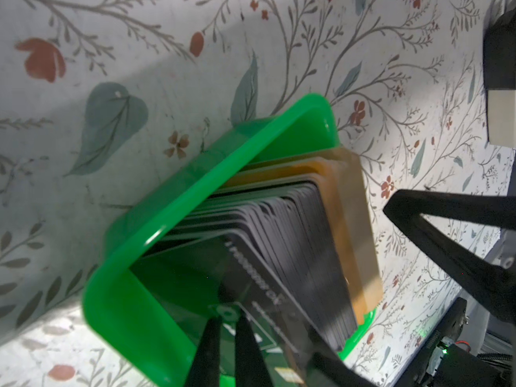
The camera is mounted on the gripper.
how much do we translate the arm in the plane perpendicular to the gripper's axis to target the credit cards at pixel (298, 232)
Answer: 25 millimeters right; 35 millimeters up
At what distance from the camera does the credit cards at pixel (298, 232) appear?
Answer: 87 millimeters
